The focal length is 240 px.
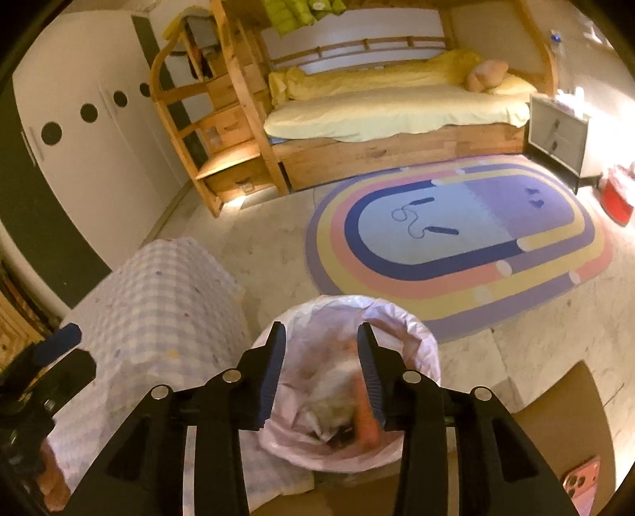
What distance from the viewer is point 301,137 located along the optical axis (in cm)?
102.0

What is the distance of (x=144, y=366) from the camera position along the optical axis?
21.1 centimetres

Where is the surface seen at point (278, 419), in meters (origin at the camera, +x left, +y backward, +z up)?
(0.063, -0.308, -0.219)

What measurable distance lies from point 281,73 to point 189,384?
2.09 m

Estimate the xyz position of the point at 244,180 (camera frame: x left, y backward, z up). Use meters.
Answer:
(0.455, -1.343, 0.534)

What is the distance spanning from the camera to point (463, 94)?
3.449ft

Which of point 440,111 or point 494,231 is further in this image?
point 440,111

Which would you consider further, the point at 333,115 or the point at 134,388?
the point at 333,115

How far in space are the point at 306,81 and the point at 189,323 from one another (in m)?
2.08

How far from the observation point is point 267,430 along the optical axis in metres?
0.27

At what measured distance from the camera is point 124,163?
119.5cm

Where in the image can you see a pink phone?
[582, 480]

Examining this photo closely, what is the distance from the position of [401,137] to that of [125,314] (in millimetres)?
1248

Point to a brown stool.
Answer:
(564, 417)

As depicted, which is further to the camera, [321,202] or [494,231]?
[321,202]

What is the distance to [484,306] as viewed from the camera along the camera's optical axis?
567 mm

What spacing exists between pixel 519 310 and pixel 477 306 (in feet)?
0.46

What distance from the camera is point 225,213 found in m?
1.36

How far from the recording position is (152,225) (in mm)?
1495
